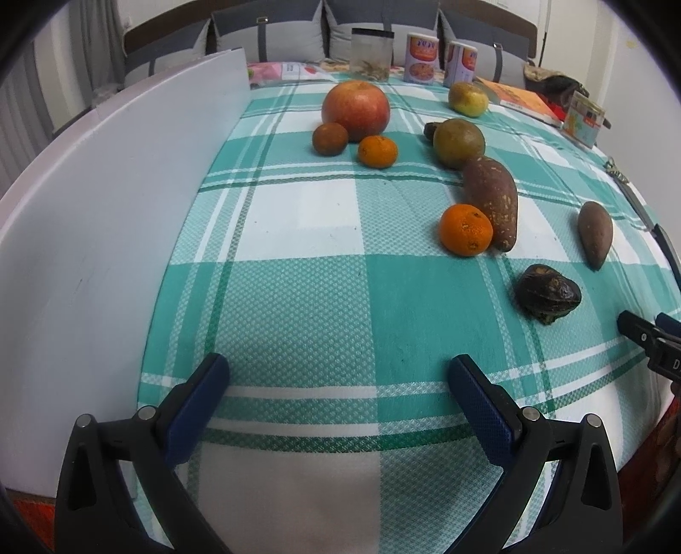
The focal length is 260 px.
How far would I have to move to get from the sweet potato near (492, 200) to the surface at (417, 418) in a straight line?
About 0.132 metres
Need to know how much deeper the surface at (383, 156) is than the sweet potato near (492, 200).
About 0.047 metres
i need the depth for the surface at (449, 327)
About 0.119 metres
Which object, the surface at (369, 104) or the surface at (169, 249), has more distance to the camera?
The surface at (369, 104)
